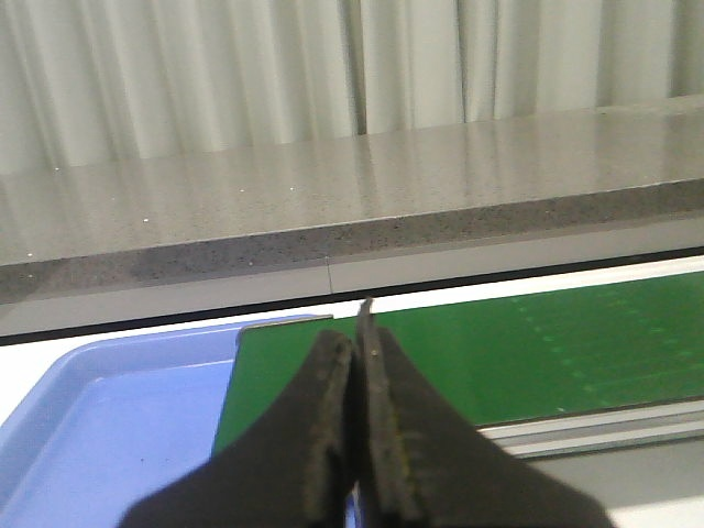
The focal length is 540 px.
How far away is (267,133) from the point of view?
1.199 metres

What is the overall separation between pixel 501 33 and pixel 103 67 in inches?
32.65

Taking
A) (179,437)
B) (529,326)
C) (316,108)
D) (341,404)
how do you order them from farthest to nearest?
(316,108) > (179,437) > (529,326) > (341,404)

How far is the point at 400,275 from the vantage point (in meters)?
0.625

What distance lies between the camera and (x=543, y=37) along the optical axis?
1181 millimetres

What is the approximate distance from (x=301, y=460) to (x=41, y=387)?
474mm

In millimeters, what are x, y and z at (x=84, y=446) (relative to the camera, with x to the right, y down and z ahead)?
(-210, 161, 425)

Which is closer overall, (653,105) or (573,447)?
(573,447)

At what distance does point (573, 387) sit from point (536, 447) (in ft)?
0.147

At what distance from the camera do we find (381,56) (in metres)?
1.155

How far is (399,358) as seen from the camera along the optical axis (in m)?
0.095

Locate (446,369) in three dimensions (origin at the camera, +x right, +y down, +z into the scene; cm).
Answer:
(6.1, 8.5, 35.7)

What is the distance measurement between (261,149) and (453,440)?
112.6 centimetres

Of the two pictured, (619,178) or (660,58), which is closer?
(619,178)

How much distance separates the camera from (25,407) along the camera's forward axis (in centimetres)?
42.8

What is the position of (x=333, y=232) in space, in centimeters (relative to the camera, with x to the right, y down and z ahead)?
(-2.1, -0.8, 59.5)

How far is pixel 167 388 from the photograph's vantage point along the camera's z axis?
48.7cm

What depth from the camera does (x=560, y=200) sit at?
606 mm

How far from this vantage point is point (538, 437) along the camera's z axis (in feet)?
1.001

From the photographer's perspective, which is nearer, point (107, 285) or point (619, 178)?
point (107, 285)

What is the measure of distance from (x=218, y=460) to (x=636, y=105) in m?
1.317

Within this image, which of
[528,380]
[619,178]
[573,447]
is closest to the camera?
[573,447]

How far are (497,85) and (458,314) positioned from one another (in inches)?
35.32
